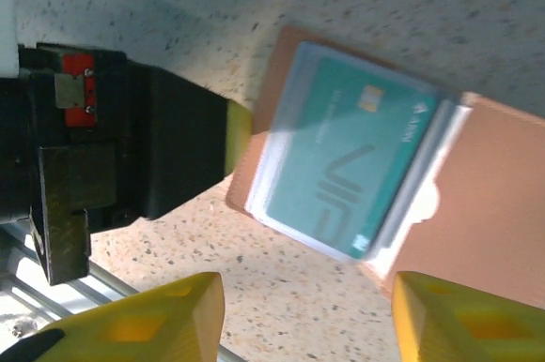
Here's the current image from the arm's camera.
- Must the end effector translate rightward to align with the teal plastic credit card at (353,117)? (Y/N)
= Y
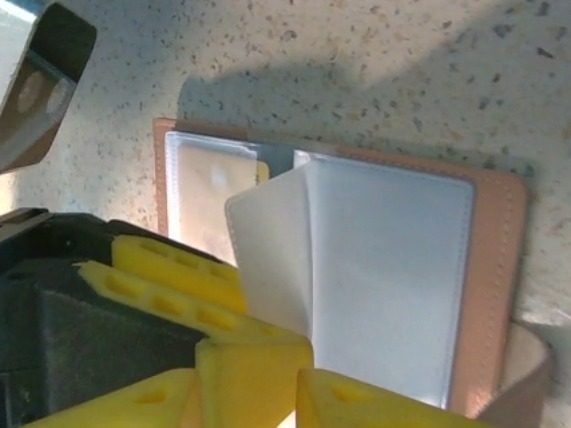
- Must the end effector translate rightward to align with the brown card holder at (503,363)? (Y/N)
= Y
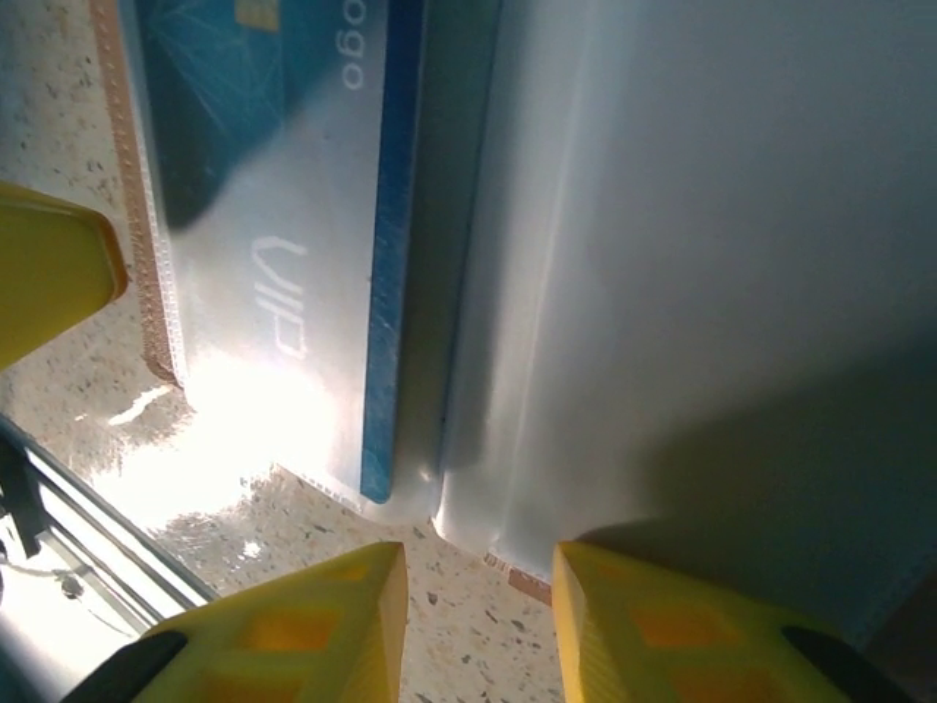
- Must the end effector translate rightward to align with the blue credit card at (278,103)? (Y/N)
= N
